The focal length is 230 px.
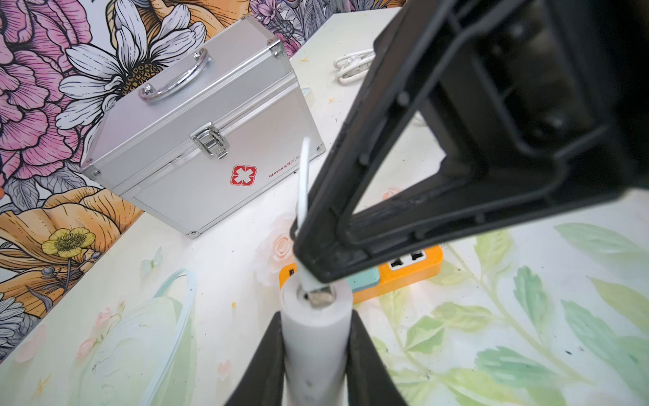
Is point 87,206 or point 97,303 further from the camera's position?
point 87,206

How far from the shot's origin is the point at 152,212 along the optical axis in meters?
0.301

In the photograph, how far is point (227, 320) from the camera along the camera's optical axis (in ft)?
0.899

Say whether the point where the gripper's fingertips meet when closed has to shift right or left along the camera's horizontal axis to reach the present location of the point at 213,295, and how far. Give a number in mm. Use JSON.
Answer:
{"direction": "left", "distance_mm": 137}

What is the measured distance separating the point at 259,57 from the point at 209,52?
0.363 ft

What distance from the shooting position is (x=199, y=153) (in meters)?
0.280

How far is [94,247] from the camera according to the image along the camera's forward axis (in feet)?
1.464

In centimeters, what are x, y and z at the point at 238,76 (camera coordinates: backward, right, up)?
(-24.7, -8.7, 12.1)

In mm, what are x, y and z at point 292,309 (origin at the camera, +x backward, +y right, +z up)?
(-73, -8, -34)

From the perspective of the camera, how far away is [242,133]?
28.7cm

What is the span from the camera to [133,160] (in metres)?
0.254

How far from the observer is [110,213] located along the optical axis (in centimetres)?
44.8

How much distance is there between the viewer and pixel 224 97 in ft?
0.836

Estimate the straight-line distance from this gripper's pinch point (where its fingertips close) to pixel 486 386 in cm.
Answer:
17.2

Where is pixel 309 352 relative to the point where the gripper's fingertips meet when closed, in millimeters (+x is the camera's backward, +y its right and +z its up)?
(26, -3, 6)

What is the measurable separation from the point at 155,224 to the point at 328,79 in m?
0.431

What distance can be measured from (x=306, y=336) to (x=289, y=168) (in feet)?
0.979

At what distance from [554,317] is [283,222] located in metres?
0.282

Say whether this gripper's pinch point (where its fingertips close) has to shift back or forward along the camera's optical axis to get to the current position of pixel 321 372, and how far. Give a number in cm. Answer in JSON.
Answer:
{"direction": "back", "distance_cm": 2.6}

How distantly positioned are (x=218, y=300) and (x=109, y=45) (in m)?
0.425

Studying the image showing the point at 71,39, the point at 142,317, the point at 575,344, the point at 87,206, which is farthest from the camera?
the point at 87,206

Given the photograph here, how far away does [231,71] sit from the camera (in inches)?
9.63

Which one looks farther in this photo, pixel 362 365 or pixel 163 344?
pixel 163 344

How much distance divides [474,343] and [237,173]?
31.1 cm

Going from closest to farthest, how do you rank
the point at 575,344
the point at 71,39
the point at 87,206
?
1. the point at 575,344
2. the point at 71,39
3. the point at 87,206

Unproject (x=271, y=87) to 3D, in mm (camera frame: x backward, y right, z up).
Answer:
(-268, -54, 120)

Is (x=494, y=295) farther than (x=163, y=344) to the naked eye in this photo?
No
